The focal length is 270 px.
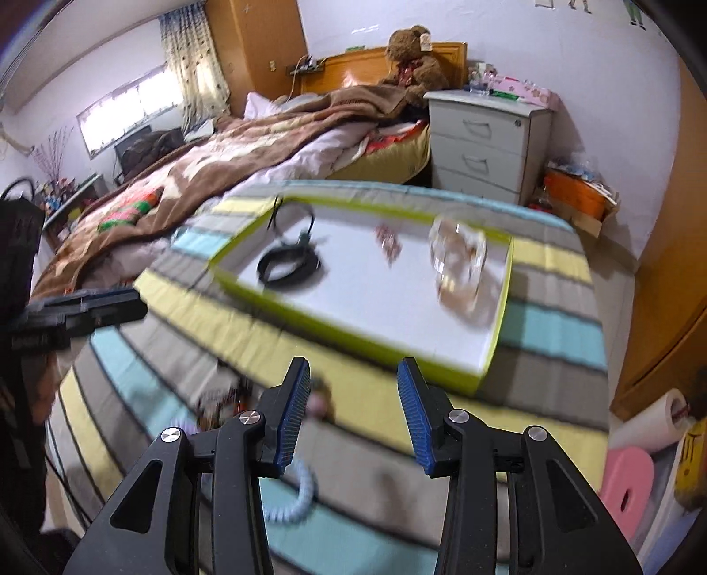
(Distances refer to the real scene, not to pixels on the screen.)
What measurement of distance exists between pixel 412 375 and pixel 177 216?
715mm

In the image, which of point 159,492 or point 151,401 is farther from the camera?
point 151,401

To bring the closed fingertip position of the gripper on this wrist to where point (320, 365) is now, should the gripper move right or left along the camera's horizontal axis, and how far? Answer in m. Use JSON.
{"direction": "left", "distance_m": 0.025}

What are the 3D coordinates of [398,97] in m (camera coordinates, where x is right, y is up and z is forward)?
(0.202, 0.850, 0.925)

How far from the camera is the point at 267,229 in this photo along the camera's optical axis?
1.066 feet

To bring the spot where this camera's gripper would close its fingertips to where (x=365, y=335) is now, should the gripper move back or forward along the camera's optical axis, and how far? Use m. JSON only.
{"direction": "forward", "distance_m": 0.046}

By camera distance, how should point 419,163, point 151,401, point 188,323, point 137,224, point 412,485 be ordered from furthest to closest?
point 419,163 → point 137,224 → point 188,323 → point 151,401 → point 412,485

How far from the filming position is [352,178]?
2.758 feet

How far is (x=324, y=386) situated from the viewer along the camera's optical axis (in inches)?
7.46

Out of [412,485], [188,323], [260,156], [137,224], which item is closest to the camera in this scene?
[412,485]

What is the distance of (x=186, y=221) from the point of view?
1.903 feet

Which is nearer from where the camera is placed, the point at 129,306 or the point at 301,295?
the point at 129,306

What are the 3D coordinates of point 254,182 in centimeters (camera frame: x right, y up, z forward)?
(-25.0, 29.6, 63.0)

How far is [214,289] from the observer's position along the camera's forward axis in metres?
0.281

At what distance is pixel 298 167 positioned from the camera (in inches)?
26.45

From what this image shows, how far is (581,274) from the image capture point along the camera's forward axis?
0.710 feet

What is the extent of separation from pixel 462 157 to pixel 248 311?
951 millimetres

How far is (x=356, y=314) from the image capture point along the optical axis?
229 mm

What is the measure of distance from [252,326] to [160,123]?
288.3 cm

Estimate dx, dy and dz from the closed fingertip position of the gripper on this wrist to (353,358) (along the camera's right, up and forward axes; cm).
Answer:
(0.0, -1.0, 7.3)

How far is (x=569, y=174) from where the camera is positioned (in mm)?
759

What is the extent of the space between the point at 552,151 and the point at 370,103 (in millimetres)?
836

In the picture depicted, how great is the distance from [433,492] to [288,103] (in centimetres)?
206.2

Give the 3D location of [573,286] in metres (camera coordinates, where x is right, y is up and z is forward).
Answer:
(0.226, 0.011, 0.209)

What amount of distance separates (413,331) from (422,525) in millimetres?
144

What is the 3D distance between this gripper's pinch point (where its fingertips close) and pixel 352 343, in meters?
0.067
